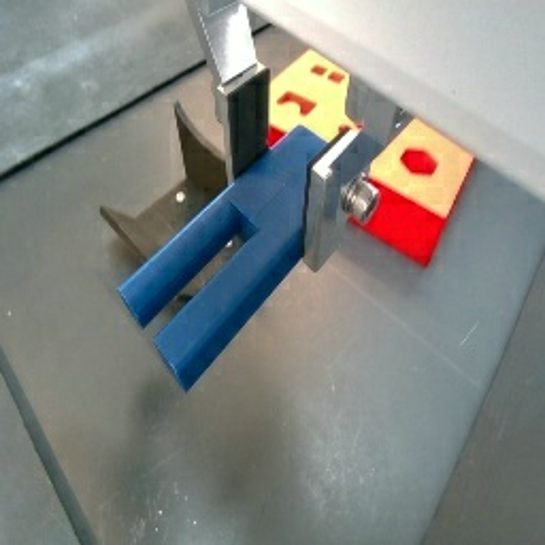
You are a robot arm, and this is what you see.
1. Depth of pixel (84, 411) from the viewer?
25.2 cm
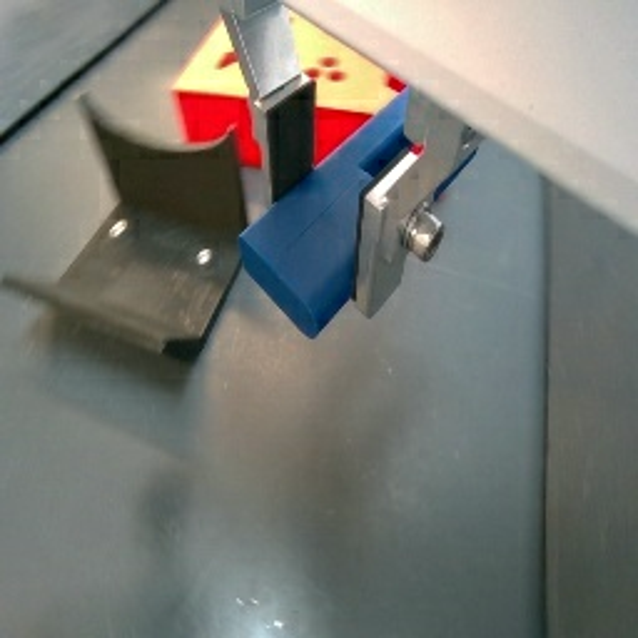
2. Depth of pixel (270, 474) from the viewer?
21.1 cm
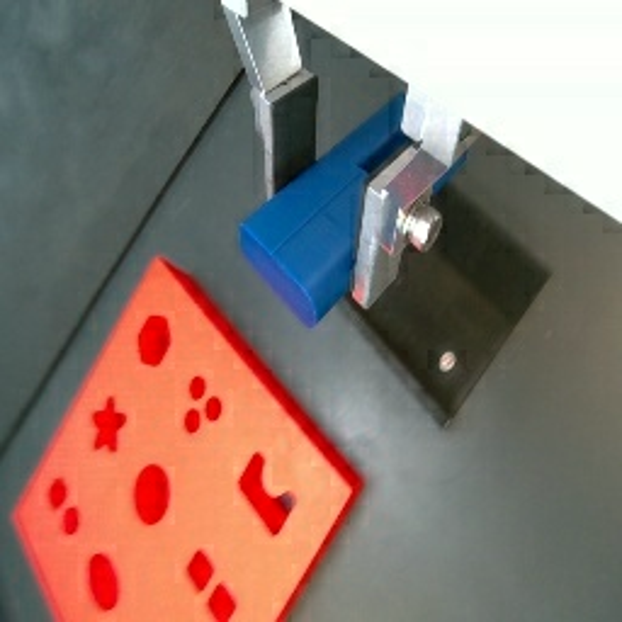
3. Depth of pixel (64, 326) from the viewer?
42.2 cm
